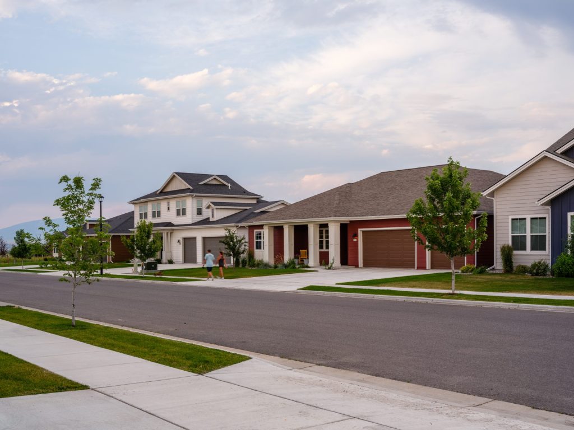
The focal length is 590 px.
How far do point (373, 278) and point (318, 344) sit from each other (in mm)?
17281

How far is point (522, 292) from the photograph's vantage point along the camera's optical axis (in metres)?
20.9

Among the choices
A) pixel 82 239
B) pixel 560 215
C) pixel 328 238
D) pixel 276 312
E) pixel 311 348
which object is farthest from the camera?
pixel 328 238

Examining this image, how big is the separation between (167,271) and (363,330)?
93.6ft

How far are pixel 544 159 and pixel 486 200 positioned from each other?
7158mm

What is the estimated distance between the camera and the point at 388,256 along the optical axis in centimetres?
3581

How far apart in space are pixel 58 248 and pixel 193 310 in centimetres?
513

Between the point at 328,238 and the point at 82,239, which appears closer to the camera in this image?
the point at 82,239

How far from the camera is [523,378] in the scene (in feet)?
28.0

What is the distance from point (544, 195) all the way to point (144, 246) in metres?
23.1

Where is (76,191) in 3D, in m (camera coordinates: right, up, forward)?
(-4.97, 0.56, 14.03)

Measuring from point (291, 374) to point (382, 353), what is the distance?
94.5 inches

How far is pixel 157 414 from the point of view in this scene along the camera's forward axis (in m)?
6.61

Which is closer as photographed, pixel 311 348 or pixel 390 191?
pixel 311 348

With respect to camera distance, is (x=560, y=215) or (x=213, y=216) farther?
(x=213, y=216)

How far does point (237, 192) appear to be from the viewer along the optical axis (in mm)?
55094

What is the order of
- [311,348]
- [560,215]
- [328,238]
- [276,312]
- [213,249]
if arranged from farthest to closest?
[213,249]
[328,238]
[560,215]
[276,312]
[311,348]

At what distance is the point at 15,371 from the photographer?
870 centimetres

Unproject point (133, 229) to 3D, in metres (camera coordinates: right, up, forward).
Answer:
(-13.96, -1.35, 54.12)

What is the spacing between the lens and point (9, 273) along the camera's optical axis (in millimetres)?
47250

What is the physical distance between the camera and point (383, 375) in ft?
29.3

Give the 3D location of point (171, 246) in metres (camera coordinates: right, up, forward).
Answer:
(-10.50, -2.87, 53.91)

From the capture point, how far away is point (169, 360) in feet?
32.1
